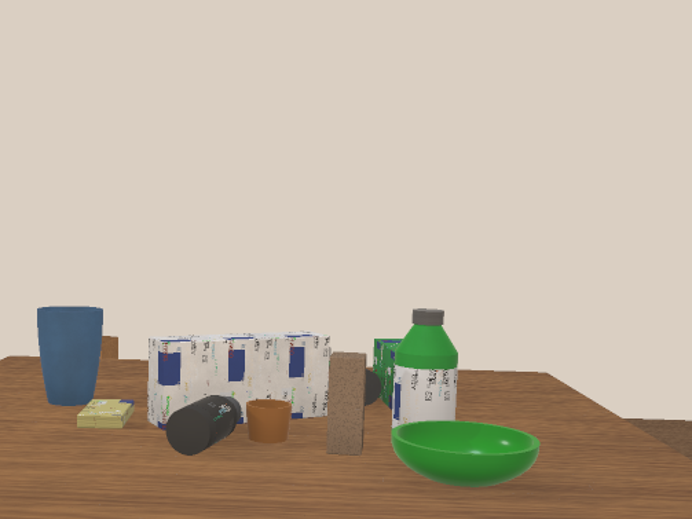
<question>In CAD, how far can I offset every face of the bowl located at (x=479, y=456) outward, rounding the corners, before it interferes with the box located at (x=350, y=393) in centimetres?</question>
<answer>About 3.6 cm.</answer>
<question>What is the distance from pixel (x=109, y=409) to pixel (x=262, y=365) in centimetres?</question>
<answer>About 16.5 cm.</answer>
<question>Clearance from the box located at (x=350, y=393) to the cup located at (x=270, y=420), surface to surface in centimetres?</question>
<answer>About 4.0 cm.</answer>
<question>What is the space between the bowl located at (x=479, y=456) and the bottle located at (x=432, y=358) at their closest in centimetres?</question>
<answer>About 1.8 cm.</answer>
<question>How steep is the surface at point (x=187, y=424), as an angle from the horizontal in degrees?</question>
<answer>About 90 deg.</answer>
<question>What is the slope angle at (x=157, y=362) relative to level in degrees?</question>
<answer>About 90 deg.</answer>
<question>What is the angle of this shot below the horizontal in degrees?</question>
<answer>About 2 deg.</answer>
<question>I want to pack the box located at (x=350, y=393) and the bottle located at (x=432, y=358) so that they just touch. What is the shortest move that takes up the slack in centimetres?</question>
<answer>About 3.2 cm.</answer>
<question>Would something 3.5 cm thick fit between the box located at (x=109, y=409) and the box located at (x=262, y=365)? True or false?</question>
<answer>False.</answer>
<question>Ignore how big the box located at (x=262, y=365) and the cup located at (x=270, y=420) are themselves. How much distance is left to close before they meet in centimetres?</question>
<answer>About 4.4 cm.</answer>
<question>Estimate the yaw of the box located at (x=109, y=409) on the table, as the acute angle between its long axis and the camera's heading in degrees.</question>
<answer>About 5 deg.</answer>
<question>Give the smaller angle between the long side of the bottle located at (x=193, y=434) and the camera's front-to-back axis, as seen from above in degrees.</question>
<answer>About 14 deg.</answer>
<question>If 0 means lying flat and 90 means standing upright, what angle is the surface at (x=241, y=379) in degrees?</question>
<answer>About 90 deg.</answer>
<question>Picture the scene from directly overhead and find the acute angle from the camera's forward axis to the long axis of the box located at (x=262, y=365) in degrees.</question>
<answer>About 58 deg.</answer>
